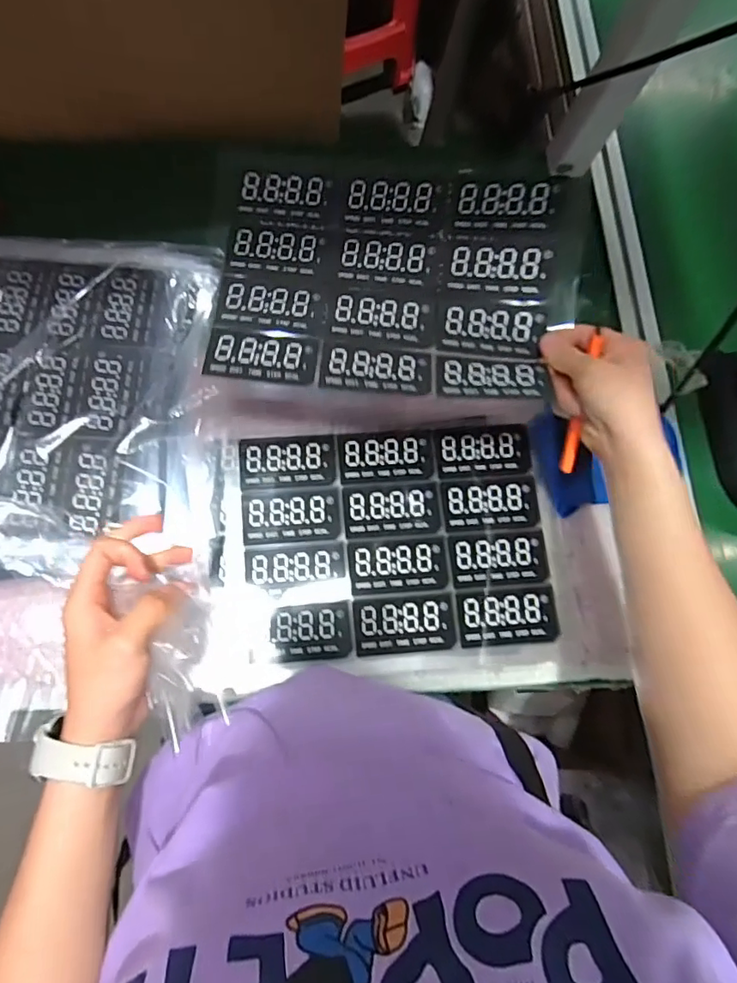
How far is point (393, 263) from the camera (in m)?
0.43
